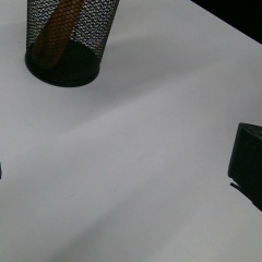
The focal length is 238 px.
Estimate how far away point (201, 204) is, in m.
0.194
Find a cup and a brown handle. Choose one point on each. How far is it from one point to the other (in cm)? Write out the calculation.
Cup: pixel (67, 60), depth ~ 22.4 cm
Brown handle: pixel (56, 28), depth ~ 19.9 cm
Difference across the image ~ 2.0 cm
Depth difference = 22.4 - 19.9 = 2.5 cm
Distance = sqrt(difference across the image**2 + depth difference**2) = sqrt(2.0**2 + 2.5**2) = 3.2 cm
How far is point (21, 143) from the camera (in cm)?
19.0
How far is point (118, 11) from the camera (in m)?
0.383
